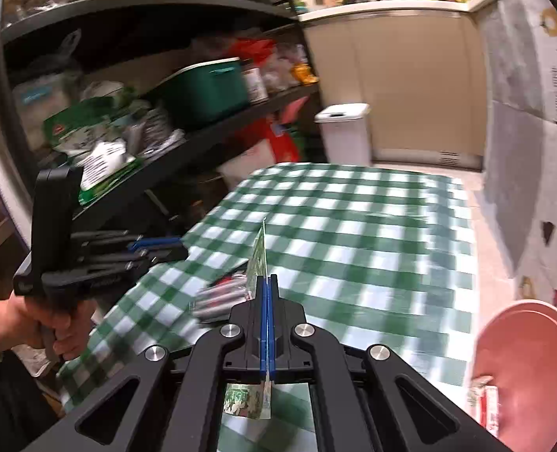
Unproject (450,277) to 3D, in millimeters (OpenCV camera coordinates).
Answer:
(207, 61, 230)

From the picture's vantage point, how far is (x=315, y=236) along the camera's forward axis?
0.359 metres

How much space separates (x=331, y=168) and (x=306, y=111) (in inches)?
28.46

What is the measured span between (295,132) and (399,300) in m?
1.024

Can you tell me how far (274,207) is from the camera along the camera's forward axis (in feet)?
1.487

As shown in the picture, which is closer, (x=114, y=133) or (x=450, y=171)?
(x=114, y=133)

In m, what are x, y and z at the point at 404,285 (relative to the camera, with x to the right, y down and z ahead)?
(0.147, 0.069, 0.247)

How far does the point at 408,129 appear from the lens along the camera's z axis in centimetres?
98.6

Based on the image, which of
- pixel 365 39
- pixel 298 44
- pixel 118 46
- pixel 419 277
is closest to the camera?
pixel 419 277

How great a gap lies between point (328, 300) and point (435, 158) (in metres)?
1.136

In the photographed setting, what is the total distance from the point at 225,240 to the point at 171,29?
2.218ft

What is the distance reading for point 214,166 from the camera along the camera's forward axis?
26.53 inches

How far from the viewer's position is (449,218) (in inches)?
12.11

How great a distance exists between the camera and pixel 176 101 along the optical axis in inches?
20.26

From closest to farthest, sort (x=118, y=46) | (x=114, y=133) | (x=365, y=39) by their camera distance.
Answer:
1. (x=114, y=133)
2. (x=118, y=46)
3. (x=365, y=39)

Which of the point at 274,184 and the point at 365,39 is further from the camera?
the point at 365,39

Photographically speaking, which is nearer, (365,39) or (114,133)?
(114,133)

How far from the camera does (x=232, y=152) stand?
717mm

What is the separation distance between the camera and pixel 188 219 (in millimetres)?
695

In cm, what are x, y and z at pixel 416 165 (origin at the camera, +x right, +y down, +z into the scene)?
(71.9, -30.8, 107.8)

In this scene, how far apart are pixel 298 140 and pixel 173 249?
1.035 metres

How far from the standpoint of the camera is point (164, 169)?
41.5cm

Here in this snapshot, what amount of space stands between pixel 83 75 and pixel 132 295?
714 mm
